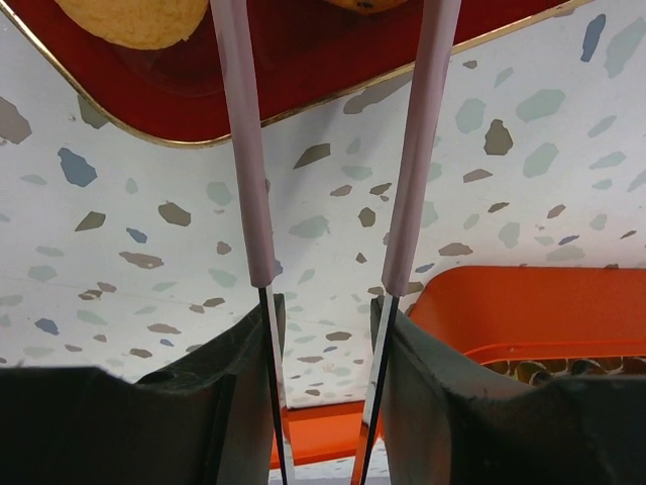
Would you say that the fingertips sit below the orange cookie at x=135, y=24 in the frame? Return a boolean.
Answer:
true
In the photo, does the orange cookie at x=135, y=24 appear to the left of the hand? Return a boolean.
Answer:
true
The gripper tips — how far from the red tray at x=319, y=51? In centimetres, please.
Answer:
8.4 centimetres
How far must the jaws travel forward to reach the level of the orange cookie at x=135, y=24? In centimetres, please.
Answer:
3.6 centimetres
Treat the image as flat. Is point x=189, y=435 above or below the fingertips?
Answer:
below
